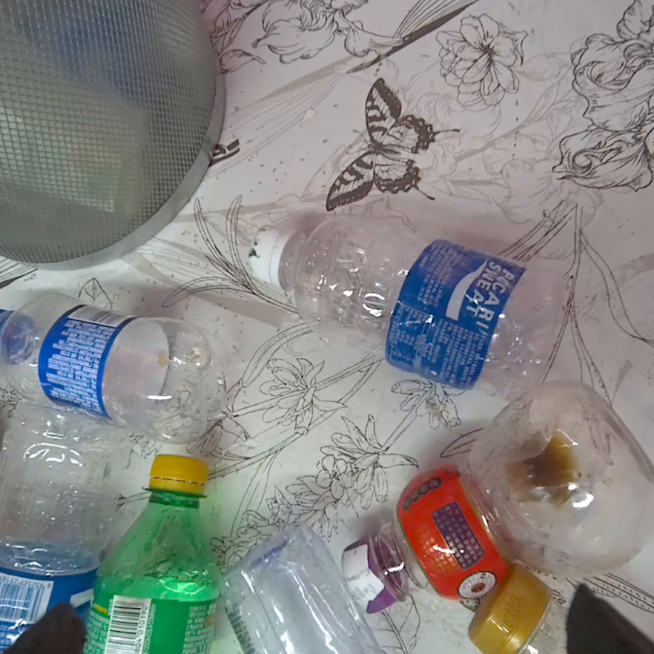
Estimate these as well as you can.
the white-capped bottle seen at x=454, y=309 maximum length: 161 millimetres
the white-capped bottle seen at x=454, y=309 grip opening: 59 millimetres
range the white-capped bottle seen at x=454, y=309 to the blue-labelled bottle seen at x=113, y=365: 173 millimetres
